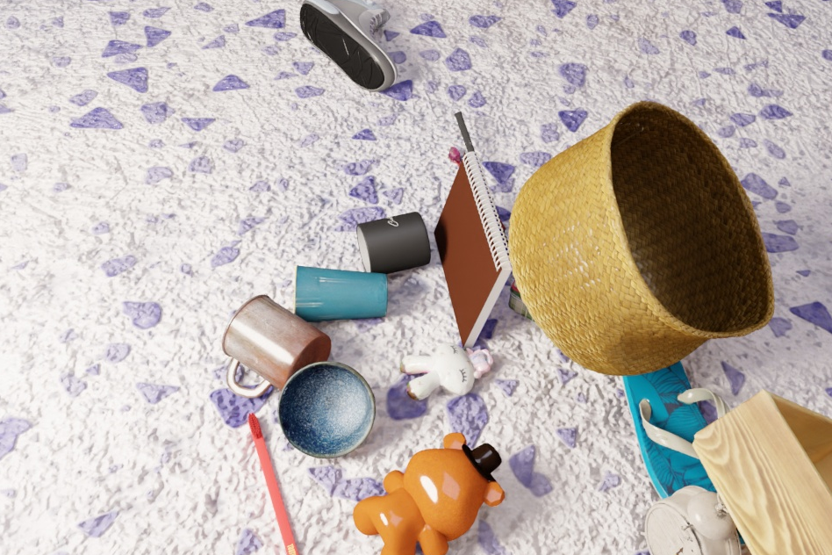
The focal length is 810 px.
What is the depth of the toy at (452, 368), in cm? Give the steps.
Opposite edges: (400, 370), (493, 359)
True span across the line of sight ≈ 11.9 cm
Span in the image = √((493 − 400)² + (370 − 359)²) = 94 px
Depth = focal length × true span / span in the image = 810 × 11.9 / 94 = 102.5 cm
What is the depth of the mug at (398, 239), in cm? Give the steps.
Opposite edges: (360, 251), (428, 237)
True span across the line of sight ≈ 10.0 cm
Span in the image = √((428 − 360)² + (251 − 237)²) = 69 px
Depth = focal length × true span / span in the image = 810 × 10.0 / 69 = 117.4 cm
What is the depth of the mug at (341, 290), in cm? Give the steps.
Opposite edges: (295, 292), (387, 301)
True span across the line of sight ≈ 12.4 cm
Span in the image = √((387 − 295)² + (301 − 292)²) = 92 px
Depth = focal length × true span / span in the image = 810 × 12.4 / 92 = 109.2 cm
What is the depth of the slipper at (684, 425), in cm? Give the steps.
Opposite edges: (677, 362), (711, 490)
True span across the line of sight ≈ 16.2 cm
Span in the image = √((711 − 677)² + (490 − 362)²) = 132 px
Depth = focal length × true span / span in the image = 810 × 16.2 / 132 = 99.4 cm
